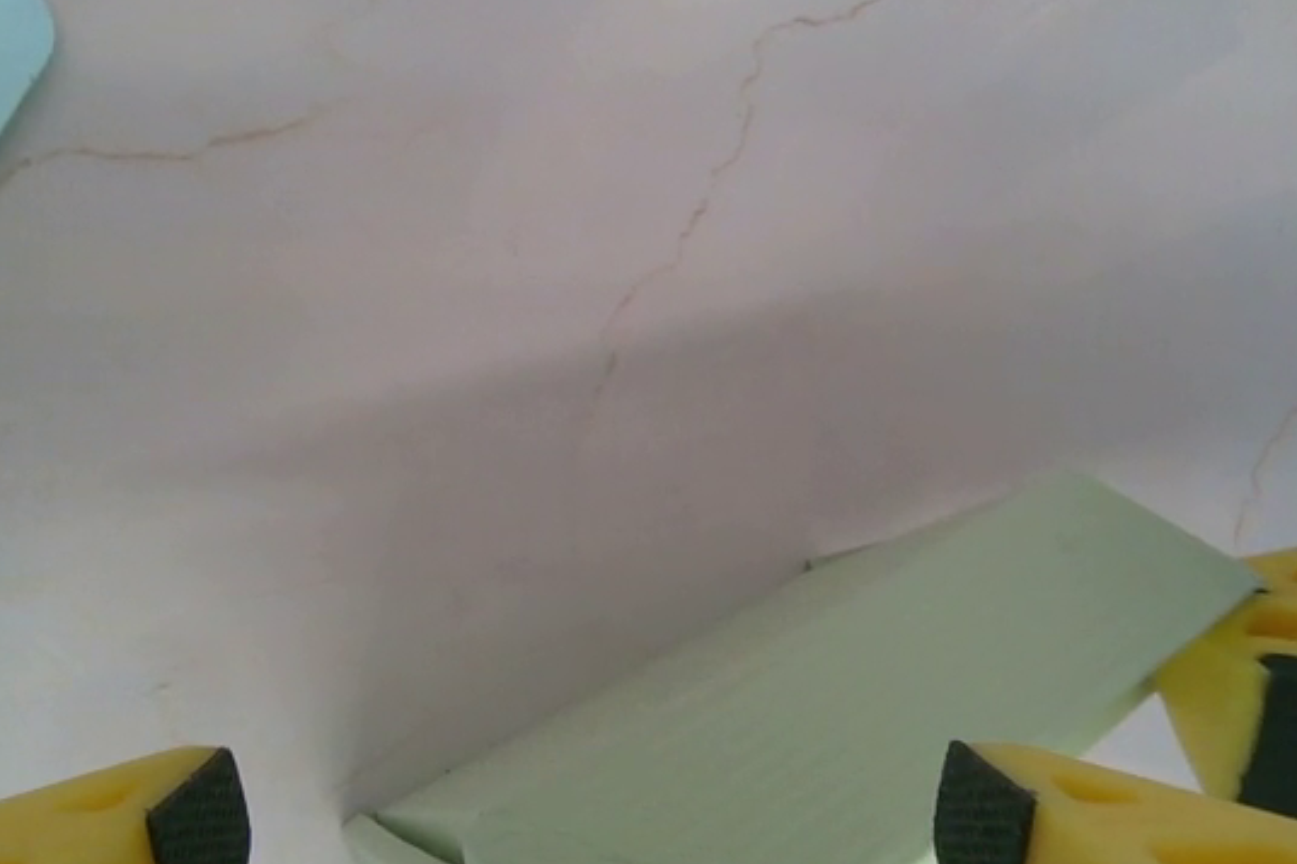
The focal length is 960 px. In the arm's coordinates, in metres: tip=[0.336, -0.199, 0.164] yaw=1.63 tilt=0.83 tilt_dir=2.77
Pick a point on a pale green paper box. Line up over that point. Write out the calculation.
Pale green paper box: pixel (681, 845)
Where the gripper would land: (335, 752)
Gap right in the image ~ 0.029 m
Gap up in the image ~ -0.011 m
Image right, in the arm's axes = (cos(yaw), sin(yaw)) = (cos(1.63), sin(1.63)) = (-0.059, 0.998)
Image up, in the arm's axes = (-sin(yaw), cos(yaw)) = (-0.998, -0.059)
Move = gap right * image right + gap up * image up = 0.029 * (-0.059, 0.998) + (-0.011) * (-0.998, -0.059) = (0.009, 0.030) m
Target = tip + move = (0.336, -0.199) + (0.009, 0.030) = (0.345, -0.169) m
Length of the move = sqrt(0.009**2 + 0.030**2) = 0.031 m
Lined up to begin with (within 0.02 m)? 0.031 >= 0.02, so no
